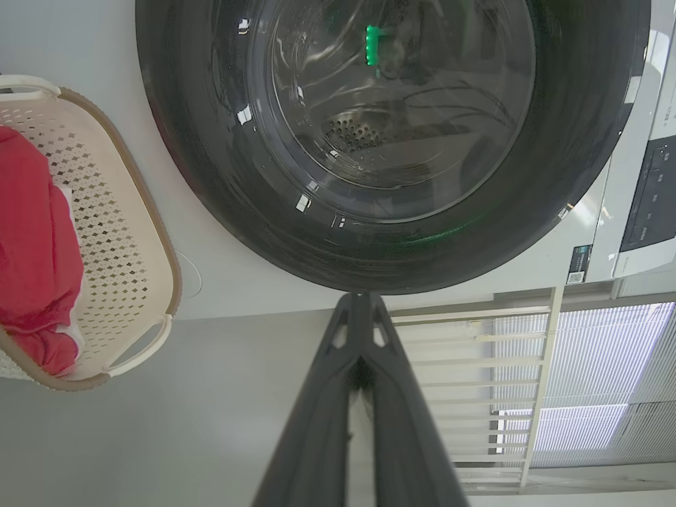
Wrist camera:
What is the distance between the dark control panel at (665, 191) and point (101, 324), measured point to point (centimeters)? A rough figure will do. Tell me briefly.
Answer:
Estimated: 71 cm.
What is the distance between point (480, 41) and point (425, 291), measured point to point (centimeters)? A rough figure will do. Tell me briefly.
Answer:
Estimated: 29 cm.
What is the distance between point (265, 191) and point (453, 155), measured point to point (centimeters)? A rough figure will do. Tell me briefly.
Answer:
Estimated: 23 cm.
What is the distance between point (308, 49) and point (524, 323), measured point to point (centimeters)? A rough figure will do. Tell me briefly.
Answer:
Estimated: 160 cm.
Which is at a greater distance from the camera, point (265, 191) or point (524, 323)? Answer in a sentence.
Answer:
My answer is point (524, 323).
Is the distance from the camera to point (480, 41) smaller than the distance from the camera to point (425, 291)?
Answer:
Yes
How far away from the viewer does point (308, 49) sit (centimeters)? A rough figure will do. Tell me briefly.
Answer:
Roughly 38 cm from the viewpoint.
